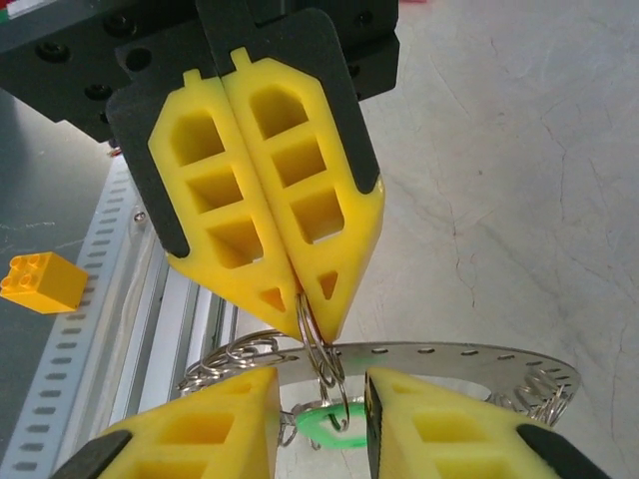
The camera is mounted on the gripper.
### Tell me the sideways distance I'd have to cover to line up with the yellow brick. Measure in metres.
Left: 0.192 metres.

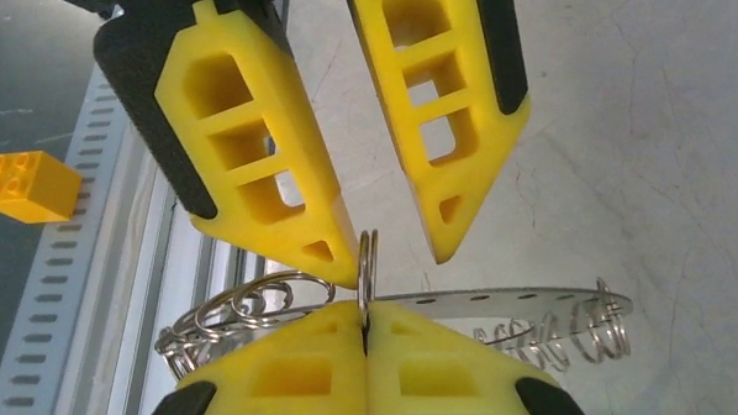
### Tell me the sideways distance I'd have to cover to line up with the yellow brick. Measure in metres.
Left: 0.192 metres.

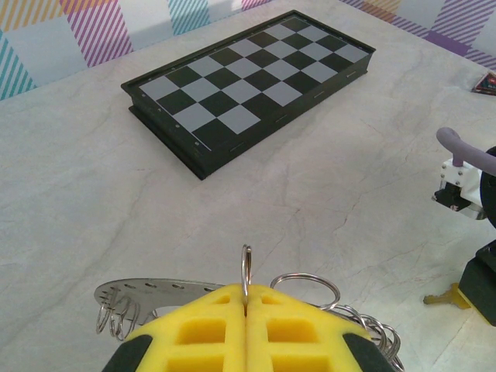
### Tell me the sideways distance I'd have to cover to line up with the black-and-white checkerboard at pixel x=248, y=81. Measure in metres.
Right: 0.007 metres.

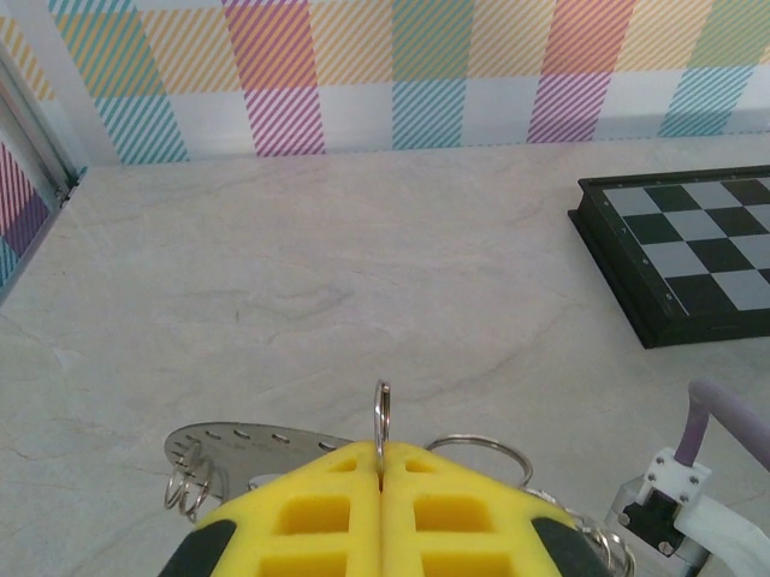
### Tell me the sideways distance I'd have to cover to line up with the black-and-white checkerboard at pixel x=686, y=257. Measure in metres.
Right: 0.261 metres.

